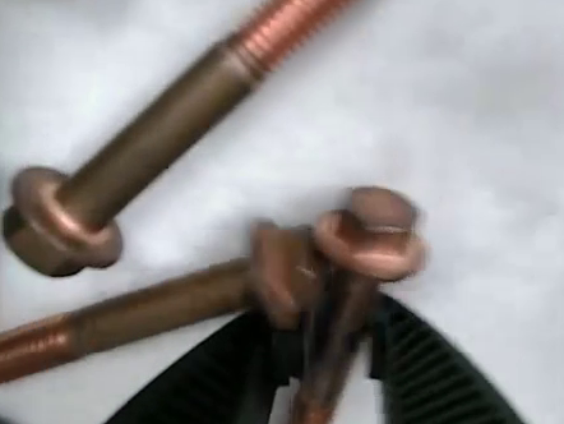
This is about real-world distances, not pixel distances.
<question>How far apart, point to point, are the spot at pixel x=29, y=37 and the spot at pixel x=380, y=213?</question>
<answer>Roughly 7.2 centimeters</answer>
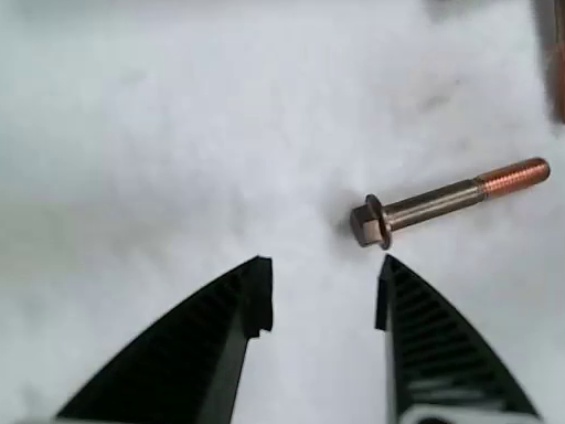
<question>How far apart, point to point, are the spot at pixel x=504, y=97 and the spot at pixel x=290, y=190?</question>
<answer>Roughly 8.9 centimeters</answer>
